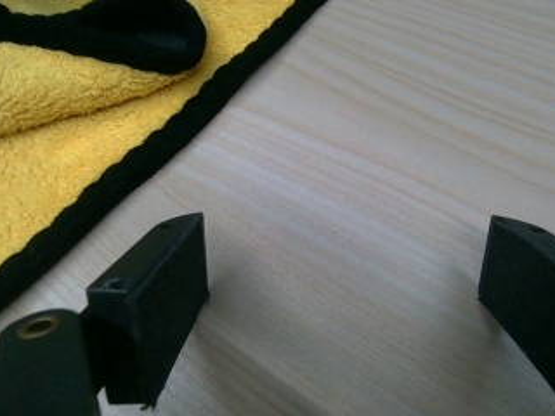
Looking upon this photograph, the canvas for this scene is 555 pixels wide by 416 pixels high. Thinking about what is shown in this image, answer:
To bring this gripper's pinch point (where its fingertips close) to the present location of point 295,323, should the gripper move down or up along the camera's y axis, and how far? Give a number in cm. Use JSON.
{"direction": "down", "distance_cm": 2.2}

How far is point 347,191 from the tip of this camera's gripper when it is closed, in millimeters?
16

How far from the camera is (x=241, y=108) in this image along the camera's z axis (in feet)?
0.453

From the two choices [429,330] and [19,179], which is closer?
[429,330]

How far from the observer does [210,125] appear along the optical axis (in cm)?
13.5

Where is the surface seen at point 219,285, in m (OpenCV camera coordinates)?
(-0.016, 0.021, 0.106)

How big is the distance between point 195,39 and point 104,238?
79 millimetres

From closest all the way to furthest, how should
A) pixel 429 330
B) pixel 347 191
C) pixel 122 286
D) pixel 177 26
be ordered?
pixel 122 286 < pixel 429 330 < pixel 347 191 < pixel 177 26

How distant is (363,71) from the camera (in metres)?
0.144

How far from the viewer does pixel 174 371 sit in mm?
95

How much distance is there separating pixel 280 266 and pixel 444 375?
5.1 centimetres

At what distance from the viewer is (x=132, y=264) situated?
64 mm

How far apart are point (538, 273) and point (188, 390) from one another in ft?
0.270

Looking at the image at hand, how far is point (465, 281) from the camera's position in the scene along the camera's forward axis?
0.101m

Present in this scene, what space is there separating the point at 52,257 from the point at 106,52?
6.8 centimetres

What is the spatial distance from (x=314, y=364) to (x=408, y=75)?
0.111 m

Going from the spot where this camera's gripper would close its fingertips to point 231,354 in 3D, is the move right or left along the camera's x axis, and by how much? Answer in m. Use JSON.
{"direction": "left", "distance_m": 0.029}

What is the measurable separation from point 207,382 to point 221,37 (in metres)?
0.128

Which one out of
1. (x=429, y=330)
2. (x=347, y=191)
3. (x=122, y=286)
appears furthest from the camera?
(x=347, y=191)

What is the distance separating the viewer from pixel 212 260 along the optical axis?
109 millimetres

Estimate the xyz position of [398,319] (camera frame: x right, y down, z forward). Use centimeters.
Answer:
(3.2, 3.0, 9.7)

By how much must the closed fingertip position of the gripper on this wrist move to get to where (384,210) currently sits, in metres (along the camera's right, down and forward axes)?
(0.015, -0.008, 0.002)

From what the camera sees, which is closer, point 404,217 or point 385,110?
point 404,217

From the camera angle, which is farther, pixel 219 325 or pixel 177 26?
pixel 177 26

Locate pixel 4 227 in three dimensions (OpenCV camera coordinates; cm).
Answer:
(-8.0, 0.6, 11.6)

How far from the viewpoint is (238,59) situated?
0.148 metres

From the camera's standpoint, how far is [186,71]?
140 mm
